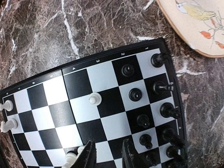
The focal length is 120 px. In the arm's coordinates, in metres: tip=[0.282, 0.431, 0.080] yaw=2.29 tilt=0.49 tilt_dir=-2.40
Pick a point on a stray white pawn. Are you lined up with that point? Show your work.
Stray white pawn: pixel (94, 99)
Going straight down, the gripper lands at: (109, 127)
Gap right in the picture ≈ -0.019 m
Gap up in the picture ≈ 0.035 m
Picture right, in the arm's axes = (cos(yaw), sin(yaw)) = (cos(2.29), sin(2.29)) = (-0.659, 0.752)
Picture up, in the arm's axes = (-sin(yaw), cos(yaw)) = (-0.752, -0.659)
Move = gap right · picture right + gap up · picture up = -0.019 · (-0.659, 0.752) + 0.035 · (-0.752, -0.659) = (-0.014, -0.037) m
New position = tip + move = (0.282, 0.431) + (-0.014, -0.037) = (0.268, 0.394) m
Length of the move = √((-0.014)² + (-0.037)²) = 0.040 m
Lined up (within 0.02 m)? 0.040 ≥ 0.02, so no
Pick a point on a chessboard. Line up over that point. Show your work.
Chessboard: pixel (75, 83)
Going straight down, the gripper lands at: (109, 127)
Gap right in the picture ≈ -0.043 m
Gap up in the picture ≈ 0.055 m
Picture right, in the arm's axes = (cos(yaw), sin(yaw)) = (cos(2.29), sin(2.29)) = (-0.659, 0.752)
Picture up, in the arm's axes = (-sin(yaw), cos(yaw)) = (-0.752, -0.659)
Move = gap right · picture right + gap up · picture up = -0.043 · (-0.659, 0.752) + 0.055 · (-0.752, -0.659) = (-0.013, -0.069) m
New position = tip + move = (0.282, 0.431) + (-0.013, -0.069) = (0.269, 0.362) m
Length of the move = √((-0.013)² + (-0.069)²) = 0.070 m
Already lined up (within 0.02 m)? 0.070 ≥ 0.02, so no
